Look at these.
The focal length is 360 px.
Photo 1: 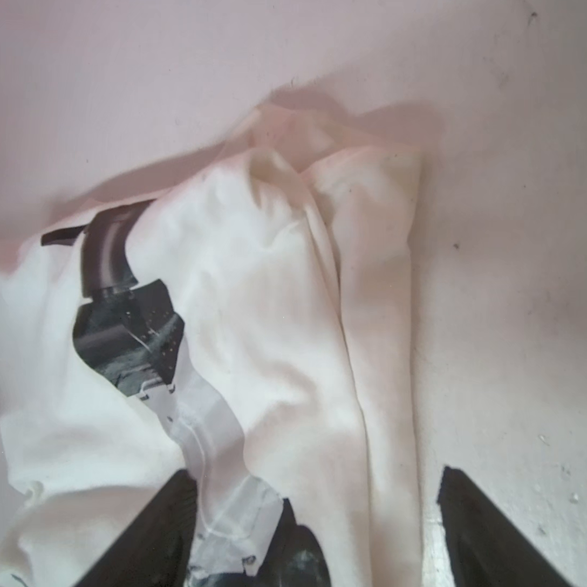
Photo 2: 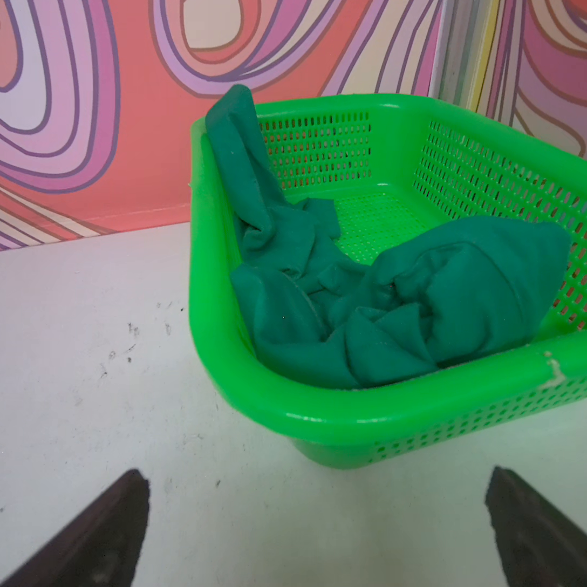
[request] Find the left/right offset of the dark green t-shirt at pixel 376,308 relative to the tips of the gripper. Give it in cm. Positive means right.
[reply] 3.0
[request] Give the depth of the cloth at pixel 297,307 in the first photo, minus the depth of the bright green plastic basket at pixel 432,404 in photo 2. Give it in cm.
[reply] 3.7
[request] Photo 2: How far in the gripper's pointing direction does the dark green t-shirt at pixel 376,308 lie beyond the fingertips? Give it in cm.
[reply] 8.4
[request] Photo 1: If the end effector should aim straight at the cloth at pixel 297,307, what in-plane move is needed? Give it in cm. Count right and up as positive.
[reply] (-0.6, 1.2)
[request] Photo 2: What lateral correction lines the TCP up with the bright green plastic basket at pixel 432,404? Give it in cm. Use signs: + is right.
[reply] 3.7
